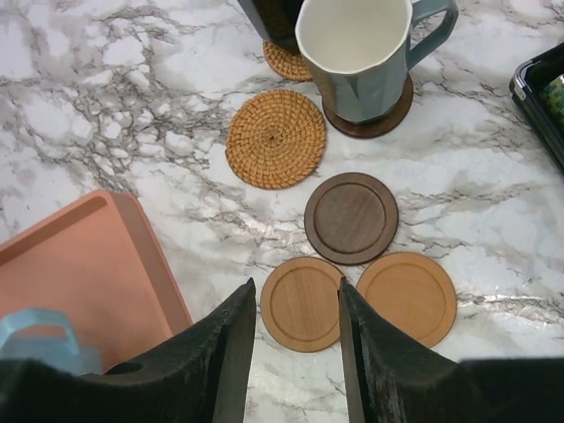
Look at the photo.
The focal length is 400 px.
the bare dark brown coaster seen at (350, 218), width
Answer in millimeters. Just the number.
89
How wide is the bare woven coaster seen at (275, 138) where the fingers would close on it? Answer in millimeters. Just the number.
107
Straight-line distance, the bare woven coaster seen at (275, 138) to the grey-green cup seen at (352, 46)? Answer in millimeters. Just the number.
125
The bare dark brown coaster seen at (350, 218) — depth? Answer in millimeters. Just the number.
375
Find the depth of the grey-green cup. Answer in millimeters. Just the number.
314
